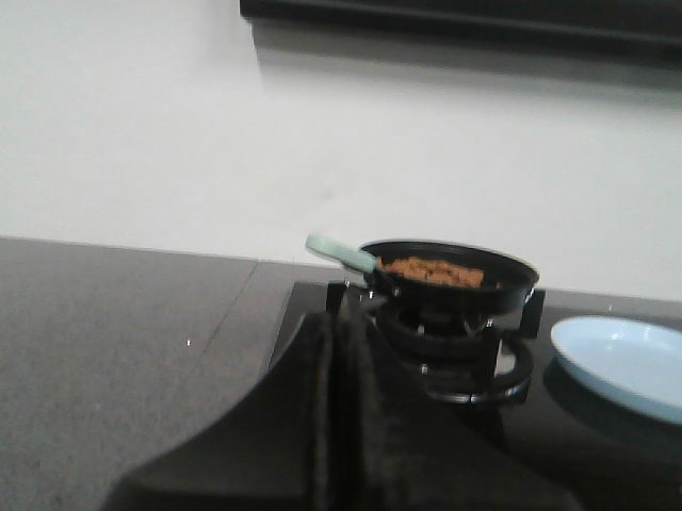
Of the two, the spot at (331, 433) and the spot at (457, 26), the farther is the spot at (457, 26).
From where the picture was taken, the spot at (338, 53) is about 69.8 cm away.
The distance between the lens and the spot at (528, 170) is 73.6 cm.
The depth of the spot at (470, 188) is 74.4 cm.
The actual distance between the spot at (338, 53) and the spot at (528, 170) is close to 30.9 cm.
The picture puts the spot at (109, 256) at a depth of 73.2 cm.
